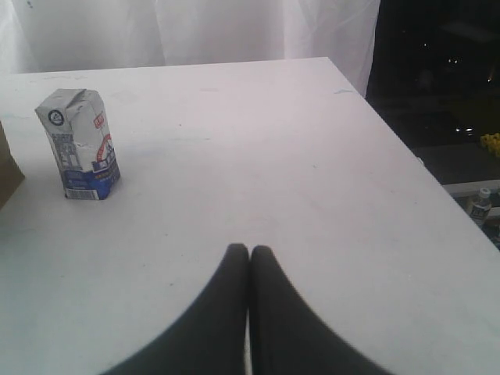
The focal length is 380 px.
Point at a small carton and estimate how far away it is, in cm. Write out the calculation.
Pixel: (72, 115)
Opposite edges: (63, 89), (102, 198)
Size in pixels = √((102 - 63)² + (198 - 89)²) = 116 px
Actual size ≈ 11.3 cm
Depth = focal length × actual size / size in pixels = 380 × 11.3 / 116 = 37.0 cm
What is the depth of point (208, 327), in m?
0.07
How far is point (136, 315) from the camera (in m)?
0.29
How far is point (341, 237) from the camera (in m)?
0.34
